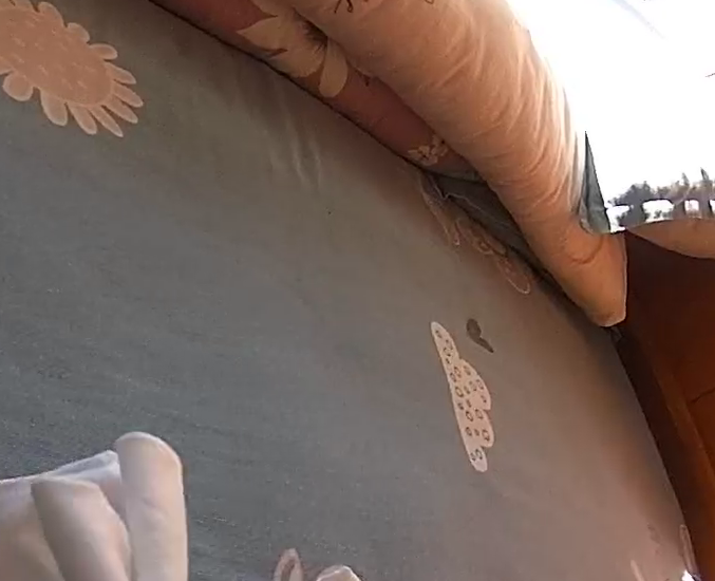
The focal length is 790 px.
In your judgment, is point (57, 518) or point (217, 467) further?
point (217, 467)

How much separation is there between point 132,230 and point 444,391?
0.276 metres

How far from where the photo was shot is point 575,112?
3.019 feet

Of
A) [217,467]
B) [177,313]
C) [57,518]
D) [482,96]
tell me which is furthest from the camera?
[482,96]

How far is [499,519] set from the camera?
0.554 metres

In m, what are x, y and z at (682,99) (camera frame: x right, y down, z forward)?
(0.451, -0.275, 0.999)

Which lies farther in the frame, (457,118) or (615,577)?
(457,118)

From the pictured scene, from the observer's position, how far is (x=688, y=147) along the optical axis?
0.937 metres

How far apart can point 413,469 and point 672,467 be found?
2.091ft

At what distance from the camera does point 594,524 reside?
698 millimetres

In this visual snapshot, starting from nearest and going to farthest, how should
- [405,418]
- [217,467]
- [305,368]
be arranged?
1. [217,467]
2. [305,368]
3. [405,418]

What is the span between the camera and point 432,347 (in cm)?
62.7

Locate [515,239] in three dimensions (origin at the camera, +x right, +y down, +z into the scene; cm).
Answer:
(19.4, -6.7, 95.5)

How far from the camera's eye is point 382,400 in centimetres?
51.9

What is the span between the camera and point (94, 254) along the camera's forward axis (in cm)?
39.2

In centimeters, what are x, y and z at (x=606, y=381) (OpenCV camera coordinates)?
(32.4, 10.4, 98.2)

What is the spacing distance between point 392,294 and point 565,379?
31.8 cm

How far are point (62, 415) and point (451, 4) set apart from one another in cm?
56.8

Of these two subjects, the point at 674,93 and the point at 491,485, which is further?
the point at 674,93

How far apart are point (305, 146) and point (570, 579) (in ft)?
1.390

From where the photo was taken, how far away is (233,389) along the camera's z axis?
41.2 cm

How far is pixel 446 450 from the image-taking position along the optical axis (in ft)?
1.801

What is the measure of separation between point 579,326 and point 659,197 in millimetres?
217
